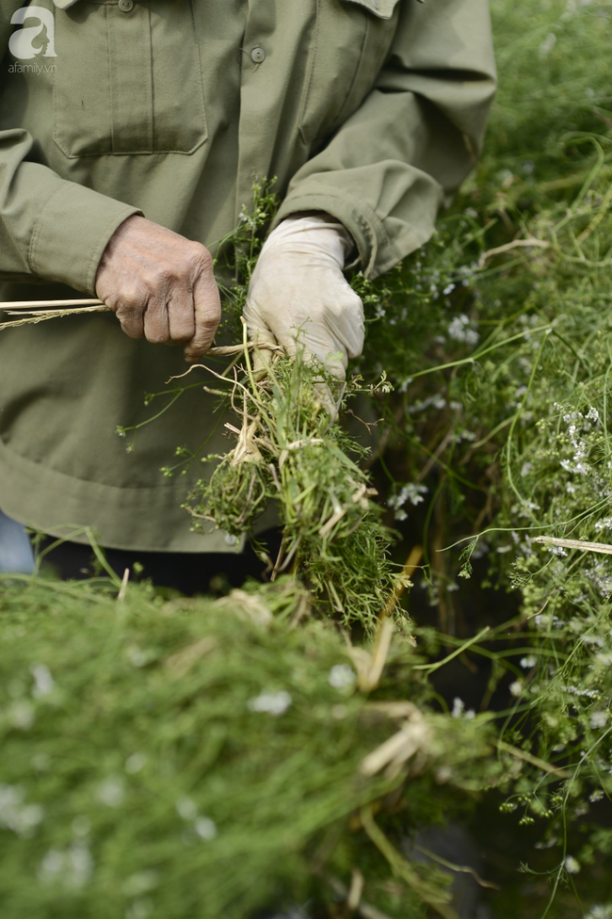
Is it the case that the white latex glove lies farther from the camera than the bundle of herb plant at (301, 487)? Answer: yes
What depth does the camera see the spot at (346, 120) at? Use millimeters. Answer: 700 mm
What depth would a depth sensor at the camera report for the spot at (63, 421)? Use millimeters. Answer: 691 mm
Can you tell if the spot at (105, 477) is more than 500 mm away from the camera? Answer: yes
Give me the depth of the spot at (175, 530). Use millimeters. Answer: 726 mm
